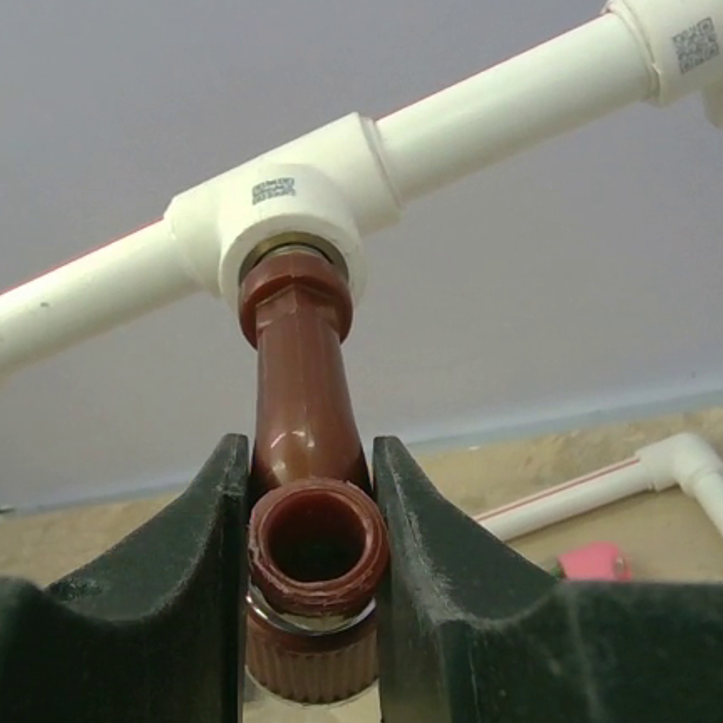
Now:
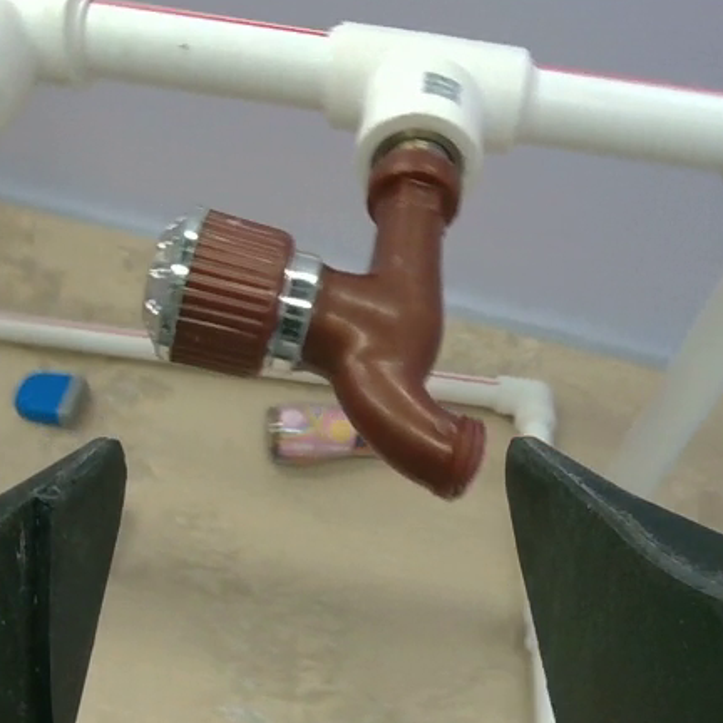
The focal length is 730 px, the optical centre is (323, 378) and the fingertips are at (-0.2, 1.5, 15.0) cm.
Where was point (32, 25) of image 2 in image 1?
out of view
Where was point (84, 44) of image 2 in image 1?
out of view
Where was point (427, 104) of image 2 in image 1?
[259, 212]
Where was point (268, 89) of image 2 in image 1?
[135, 297]
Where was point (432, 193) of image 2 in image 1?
[291, 293]
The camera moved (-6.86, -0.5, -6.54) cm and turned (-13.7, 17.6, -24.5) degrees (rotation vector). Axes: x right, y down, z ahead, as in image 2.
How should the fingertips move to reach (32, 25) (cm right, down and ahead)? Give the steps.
In image 1: out of view, so can't triangulate
Depth by eye: about 22.5 cm
Right of the camera: about -9.1 cm
Down from the camera: about -11.0 cm
Offset = (right, down, depth) - fingertips = (-9.1, -11.0, 22.5) - (-0.2, 1.5, 15.0) = (-8.9, -12.5, 7.5) cm
Would the fingertips close on that exact spot? no
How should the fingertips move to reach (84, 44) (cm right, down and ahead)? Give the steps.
In image 1: out of view, so can't triangulate
Depth by eye: about 23.2 cm
Right of the camera: about -7.7 cm
Down from the camera: about -10.8 cm
Offset = (right, down, depth) - fingertips = (-7.7, -10.8, 23.2) - (-0.2, 1.5, 15.0) = (-7.5, -12.3, 8.2) cm
Would the fingertips close on that exact spot? no
